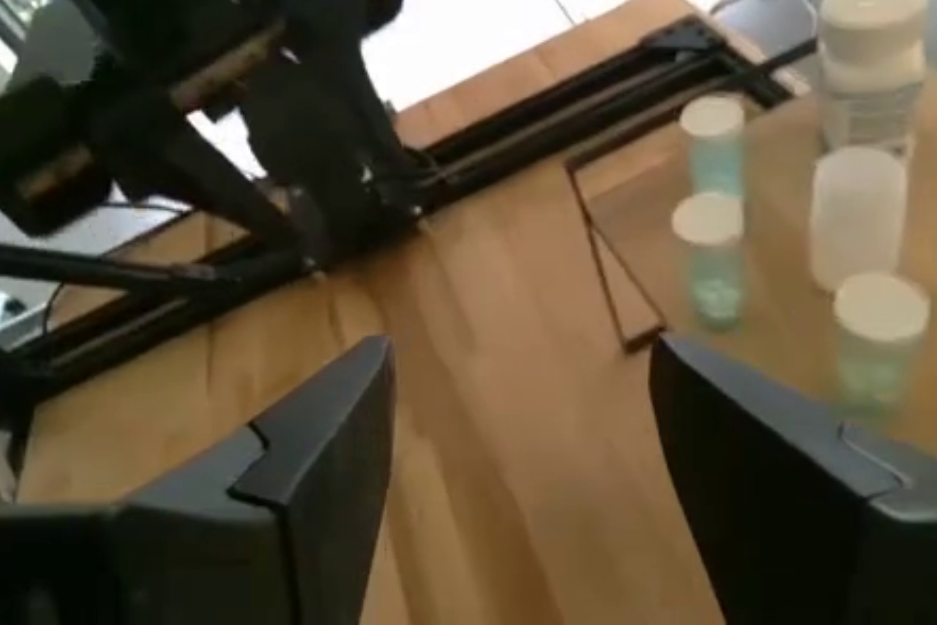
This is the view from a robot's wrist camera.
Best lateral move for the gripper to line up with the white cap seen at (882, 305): right.
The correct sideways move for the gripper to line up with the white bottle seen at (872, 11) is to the right.
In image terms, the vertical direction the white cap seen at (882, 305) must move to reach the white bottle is up.
